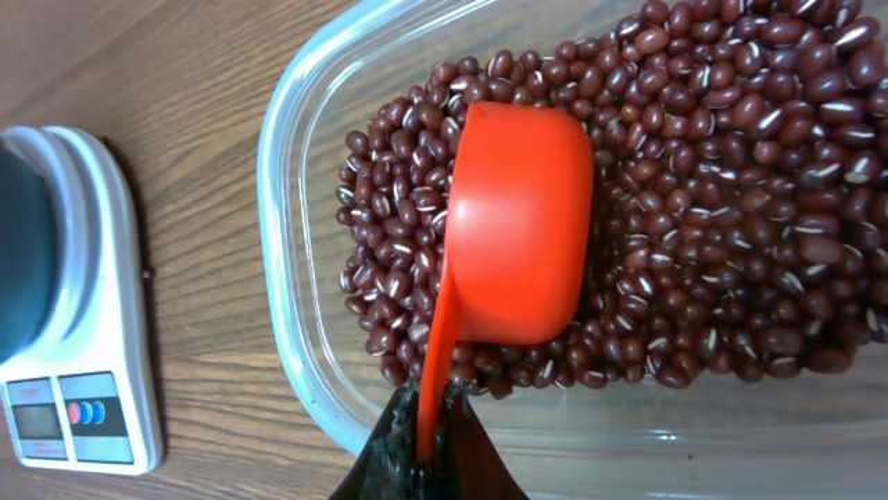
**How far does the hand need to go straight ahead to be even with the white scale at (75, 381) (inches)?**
Roughly 5.5 inches

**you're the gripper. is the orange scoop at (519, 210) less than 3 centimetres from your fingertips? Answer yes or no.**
No

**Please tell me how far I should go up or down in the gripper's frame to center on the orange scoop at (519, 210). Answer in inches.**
Up by 1.6 inches

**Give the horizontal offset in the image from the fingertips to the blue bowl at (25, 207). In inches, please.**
Left by 8.4 inches

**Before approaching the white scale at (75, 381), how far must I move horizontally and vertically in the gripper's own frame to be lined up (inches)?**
Left by 8.8 inches and down by 4.5 inches

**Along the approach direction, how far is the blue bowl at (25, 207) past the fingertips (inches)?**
Roughly 5.6 inches

